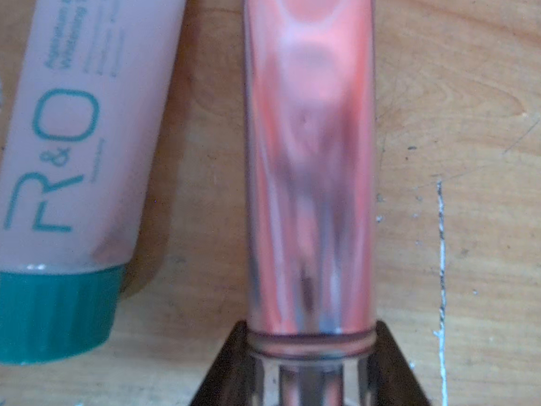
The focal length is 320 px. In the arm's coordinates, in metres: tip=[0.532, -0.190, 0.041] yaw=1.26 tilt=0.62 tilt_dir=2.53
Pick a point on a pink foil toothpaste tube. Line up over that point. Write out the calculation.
Pink foil toothpaste tube: at (330, 274)
Where the gripper would land: (306, 339)
Error right in the image ≈ 0.006 m
Error up in the image ≈ 0.019 m
Image right, in the arm's axes = (cos(yaw), sin(yaw)) = (cos(1.26), sin(1.26)) = (0.306, 0.952)
Image up, in the arm's axes = (-sin(yaw), cos(yaw)) = (-0.952, 0.306)
Move = error right × image right + error up × image up = 0.006 × (0.306, 0.952) + 0.019 × (-0.952, 0.306) = (-0.016, 0.012) m
Goal = tip + move = (0.532, -0.190) + (-0.016, 0.012) = (0.516, -0.178) m
Length of the move = √((-0.016)² + 0.012²) = 0.02000 m
Lined up already (within 0.02 m)? 0.02000 ≥ 0.02, so no
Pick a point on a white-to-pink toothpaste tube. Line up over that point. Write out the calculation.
White-to-pink toothpaste tube: at (99, 57)
Where the gripper would land: (306, 339)
Error right in the image ≈ -0.061 m
Error up in the image ≈ 0.078 m
Image right, in the arm's axes = (cos(yaw), sin(yaw)) = (cos(1.26), sin(1.26)) = (0.306, 0.952)
Image up, in the arm's axes = (-sin(yaw), cos(yaw)) = (-0.952, 0.306)
Move = error right × image right + error up × image up = -0.061 × (0.306, 0.952) + 0.078 × (-0.952, 0.306) = (-0.093, -0.034) m
Goal = tip + move = (0.532, -0.190) + (-0.093, -0.034) = (0.439, -0.224) m
Length of the move = √((-0.093)² + (-0.034)²) = 0.099 m
Lined up already (within 0.02 m)? 0.099 ≥ 0.02, so no
